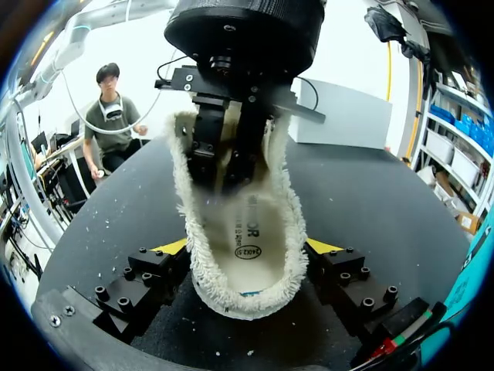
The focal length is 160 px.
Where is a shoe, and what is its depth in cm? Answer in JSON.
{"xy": [247, 255], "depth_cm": 9.7}
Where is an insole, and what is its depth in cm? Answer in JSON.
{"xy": [248, 232], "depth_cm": 11.0}
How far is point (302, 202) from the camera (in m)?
0.175
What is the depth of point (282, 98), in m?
0.101
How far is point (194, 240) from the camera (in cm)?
8.8
